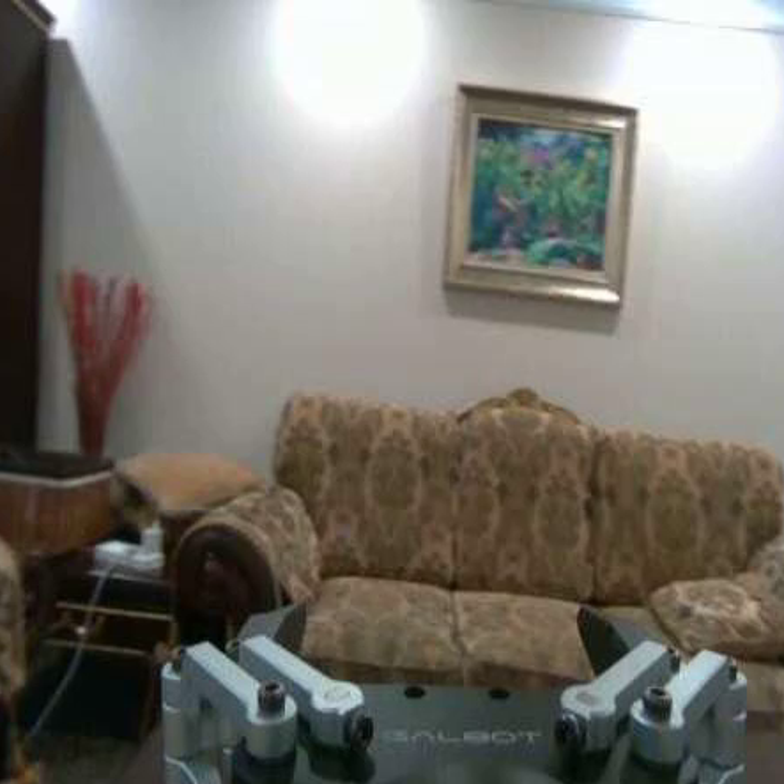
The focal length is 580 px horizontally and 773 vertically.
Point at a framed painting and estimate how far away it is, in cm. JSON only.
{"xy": [542, 163], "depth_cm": 253.2}
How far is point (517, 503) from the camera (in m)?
2.264
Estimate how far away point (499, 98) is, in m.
2.504
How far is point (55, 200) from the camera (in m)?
2.582
